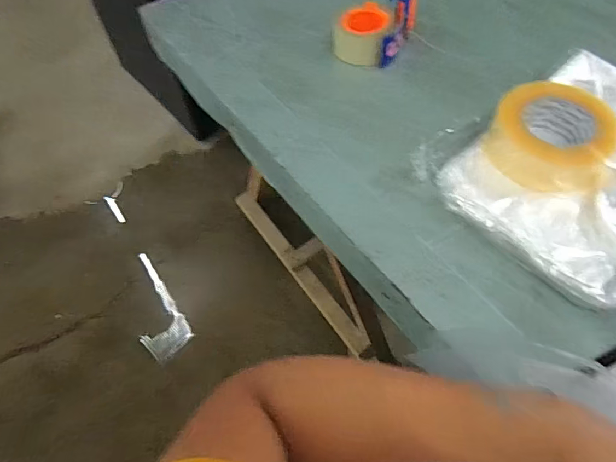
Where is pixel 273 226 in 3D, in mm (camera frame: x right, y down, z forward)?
(-99, -18, 1199)

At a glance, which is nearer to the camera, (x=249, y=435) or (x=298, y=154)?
(x=249, y=435)

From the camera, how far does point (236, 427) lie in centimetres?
26.4

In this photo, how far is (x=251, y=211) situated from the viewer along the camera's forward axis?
1239 mm

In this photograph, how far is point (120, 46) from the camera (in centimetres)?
193.2

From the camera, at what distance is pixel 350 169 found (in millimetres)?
505

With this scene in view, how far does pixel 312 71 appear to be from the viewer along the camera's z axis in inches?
24.24

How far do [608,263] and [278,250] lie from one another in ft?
2.888

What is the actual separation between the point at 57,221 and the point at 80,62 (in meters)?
0.897

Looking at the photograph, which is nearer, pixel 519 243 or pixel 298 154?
pixel 519 243

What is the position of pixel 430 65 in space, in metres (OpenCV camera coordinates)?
(0.198, -0.267, 0.600)

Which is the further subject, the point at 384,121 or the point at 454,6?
the point at 454,6

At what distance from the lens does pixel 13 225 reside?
5.367 ft

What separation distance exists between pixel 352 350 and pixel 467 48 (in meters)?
0.755

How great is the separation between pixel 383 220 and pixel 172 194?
1490 millimetres

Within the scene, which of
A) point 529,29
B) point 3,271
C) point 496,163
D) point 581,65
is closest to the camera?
point 496,163

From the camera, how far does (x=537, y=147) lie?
1.425 ft

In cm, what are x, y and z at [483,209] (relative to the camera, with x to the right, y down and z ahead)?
(19.9, -2.5, 42.9)

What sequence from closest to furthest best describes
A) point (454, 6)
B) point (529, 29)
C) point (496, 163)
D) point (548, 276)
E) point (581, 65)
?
point (548, 276) → point (496, 163) → point (581, 65) → point (529, 29) → point (454, 6)

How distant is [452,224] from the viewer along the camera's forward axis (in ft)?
1.481

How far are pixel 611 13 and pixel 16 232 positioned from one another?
6.575 ft

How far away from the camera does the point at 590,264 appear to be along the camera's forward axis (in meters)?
0.388

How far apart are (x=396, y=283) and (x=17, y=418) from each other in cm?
139.6
